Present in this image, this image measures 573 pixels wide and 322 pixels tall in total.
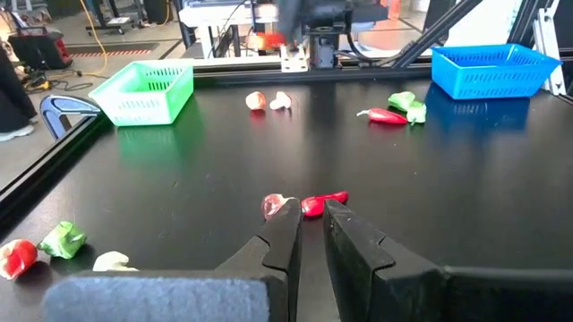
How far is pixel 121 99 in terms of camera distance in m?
0.41

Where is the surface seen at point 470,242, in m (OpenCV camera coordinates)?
(0.153, 0.067, 0.242)

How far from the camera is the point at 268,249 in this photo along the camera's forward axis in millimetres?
66

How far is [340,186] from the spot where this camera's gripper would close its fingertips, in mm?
202

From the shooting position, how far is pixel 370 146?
366 mm

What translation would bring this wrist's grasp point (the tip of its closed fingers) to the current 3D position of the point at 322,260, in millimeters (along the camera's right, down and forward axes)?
(18, 59, 124)

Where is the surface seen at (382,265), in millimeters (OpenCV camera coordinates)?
(20, 21, 60)

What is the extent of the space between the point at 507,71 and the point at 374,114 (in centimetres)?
21.0

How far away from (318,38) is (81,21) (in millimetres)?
5834

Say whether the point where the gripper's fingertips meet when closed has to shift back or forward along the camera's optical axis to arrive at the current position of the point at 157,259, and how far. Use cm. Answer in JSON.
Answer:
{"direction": "forward", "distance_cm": 13.2}

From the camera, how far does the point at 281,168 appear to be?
338 mm

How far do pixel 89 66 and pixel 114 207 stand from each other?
3.92m

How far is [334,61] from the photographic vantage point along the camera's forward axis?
0.55 meters

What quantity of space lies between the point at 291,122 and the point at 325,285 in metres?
0.26

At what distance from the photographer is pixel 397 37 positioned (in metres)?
3.27

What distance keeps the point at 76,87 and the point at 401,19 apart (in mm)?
3772

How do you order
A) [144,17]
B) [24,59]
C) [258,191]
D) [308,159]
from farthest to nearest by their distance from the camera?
[144,17] → [24,59] → [308,159] → [258,191]

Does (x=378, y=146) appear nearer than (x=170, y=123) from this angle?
Yes

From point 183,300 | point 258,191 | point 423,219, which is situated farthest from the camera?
point 258,191

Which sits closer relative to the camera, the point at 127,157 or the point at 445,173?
the point at 445,173

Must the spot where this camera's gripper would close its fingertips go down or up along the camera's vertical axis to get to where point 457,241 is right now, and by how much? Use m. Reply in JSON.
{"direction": "down", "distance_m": 0.047}

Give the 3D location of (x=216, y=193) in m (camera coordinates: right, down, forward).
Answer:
(-0.076, 0.032, 0.307)

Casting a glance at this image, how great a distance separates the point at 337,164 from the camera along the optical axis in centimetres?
33.9

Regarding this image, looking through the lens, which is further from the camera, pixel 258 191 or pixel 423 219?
pixel 258 191

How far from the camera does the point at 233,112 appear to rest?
1.510ft

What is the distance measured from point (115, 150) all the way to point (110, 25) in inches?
208.07

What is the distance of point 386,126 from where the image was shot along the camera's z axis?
40.3 centimetres
